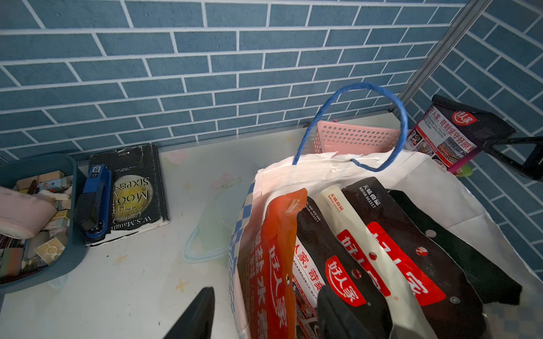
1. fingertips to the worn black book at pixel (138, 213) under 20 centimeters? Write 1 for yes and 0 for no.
0
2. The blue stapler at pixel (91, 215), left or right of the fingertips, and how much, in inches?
The sideways correction needed to align the end effector with the blue stapler at pixel (91, 215) is 12.6 inches left.
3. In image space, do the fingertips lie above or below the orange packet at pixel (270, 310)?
In the 2D image, the fingertips are above the orange packet at pixel (270, 310).
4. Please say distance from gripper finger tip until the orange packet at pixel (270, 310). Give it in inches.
The orange packet at pixel (270, 310) lies roughly 4.4 inches from the fingertips.
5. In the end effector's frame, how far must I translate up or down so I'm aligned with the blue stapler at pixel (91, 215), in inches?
In the gripper's frame, the vertical correction needed to align with the blue stapler at pixel (91, 215) is 4.8 inches down.
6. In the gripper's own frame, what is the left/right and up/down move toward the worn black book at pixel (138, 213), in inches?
The in-plane displacement from the gripper axis to the worn black book at pixel (138, 213) amounts to 10.8 inches left and 6.1 inches down.
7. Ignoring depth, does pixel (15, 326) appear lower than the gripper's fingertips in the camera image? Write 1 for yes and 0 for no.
1.
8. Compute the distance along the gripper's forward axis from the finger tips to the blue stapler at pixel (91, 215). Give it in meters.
The gripper's remaining advance to be level with the blue stapler at pixel (91, 215) is 0.223 meters.
